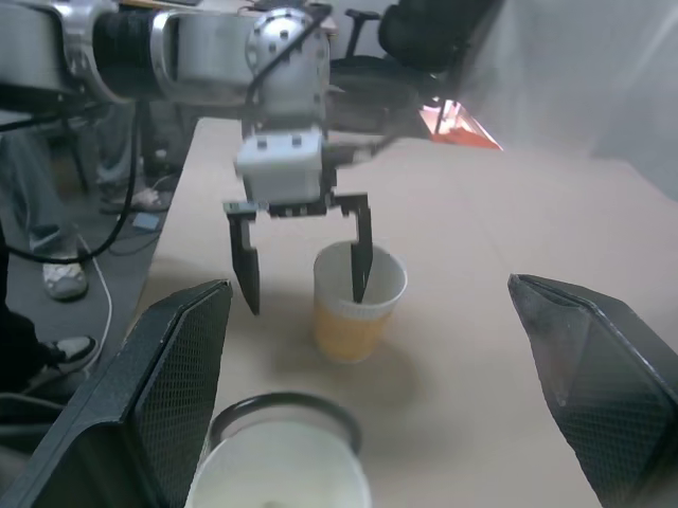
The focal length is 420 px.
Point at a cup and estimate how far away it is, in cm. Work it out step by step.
Position in the image: (346, 327)
Edge pixels: (315, 302), (396, 302)
Span in the image = 396 − 315 = 81 px
True span ≈ 6.3 cm
Distance = focal length × true span ÷ span in the image = 420 × 6.3 ÷ 81 = 32.7 cm
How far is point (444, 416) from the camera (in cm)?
32.2
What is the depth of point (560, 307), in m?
0.080
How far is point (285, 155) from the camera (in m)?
0.248
